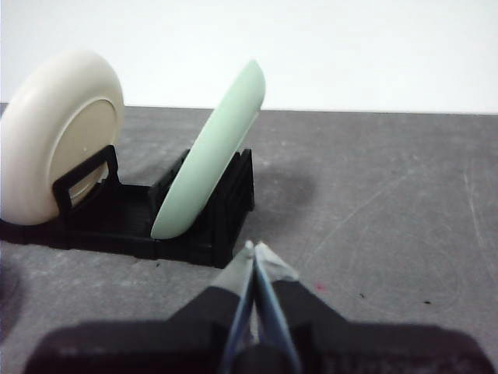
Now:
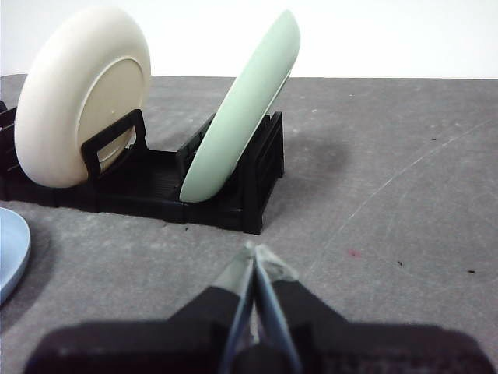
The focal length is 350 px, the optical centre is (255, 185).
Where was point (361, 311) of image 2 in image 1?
hidden
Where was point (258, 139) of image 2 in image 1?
[228, 178]
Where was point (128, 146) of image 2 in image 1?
[100, 181]
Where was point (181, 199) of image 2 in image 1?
[152, 235]
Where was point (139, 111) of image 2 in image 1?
[112, 146]
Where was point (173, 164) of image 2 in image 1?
[145, 199]
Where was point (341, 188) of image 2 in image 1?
[308, 221]
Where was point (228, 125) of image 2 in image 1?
[197, 168]
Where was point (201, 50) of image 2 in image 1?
[175, 82]
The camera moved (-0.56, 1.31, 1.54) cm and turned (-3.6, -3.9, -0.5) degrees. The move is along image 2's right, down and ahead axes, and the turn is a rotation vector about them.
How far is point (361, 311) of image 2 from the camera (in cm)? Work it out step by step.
In image 1: hidden, so can't triangulate
Estimated depth ~ 25.4 cm
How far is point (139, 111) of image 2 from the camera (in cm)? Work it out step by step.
In image 1: (112, 146)
Lens distortion: small
Corrected for the turn = (112, 146) rotated by (3.6, 3.9, 0.5) degrees = (138, 124)
Parallax in y = 124 - 111 = 13 px
Pixels from centre = 124 - 185 = -61 px
Depth = (focal length * move down - pixels from centre * move ahead) / parallax = (350 * 1.31 - (-61) * 1.54) / 13 = (458.5 - (-93.94)) / 13 = 552.44 / 13 = 42.5 cm
